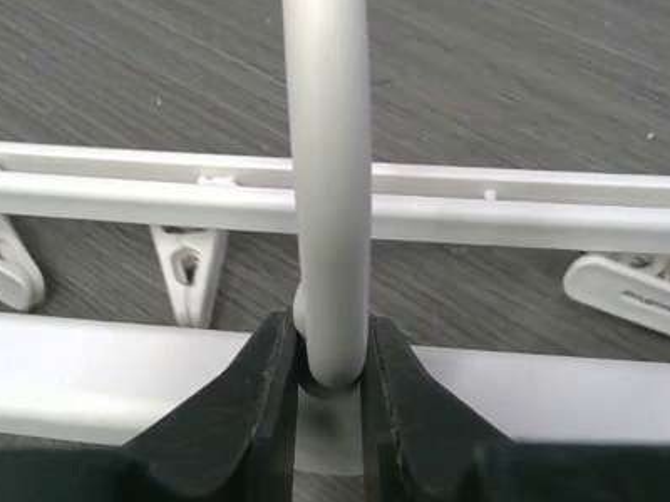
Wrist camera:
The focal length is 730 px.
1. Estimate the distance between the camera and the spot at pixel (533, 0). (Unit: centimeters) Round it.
Maybe 25 cm.
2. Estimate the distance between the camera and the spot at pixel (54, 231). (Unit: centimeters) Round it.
Maybe 23 cm.
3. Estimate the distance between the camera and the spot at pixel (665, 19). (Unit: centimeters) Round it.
Maybe 24 cm.
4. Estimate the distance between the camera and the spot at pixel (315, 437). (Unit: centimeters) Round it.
Maybe 14 cm.
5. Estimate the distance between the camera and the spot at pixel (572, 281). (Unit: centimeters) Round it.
Maybe 19 cm.
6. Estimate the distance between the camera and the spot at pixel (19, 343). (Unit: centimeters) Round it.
Maybe 16 cm.
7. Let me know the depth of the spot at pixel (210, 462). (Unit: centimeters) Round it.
Around 7 cm.
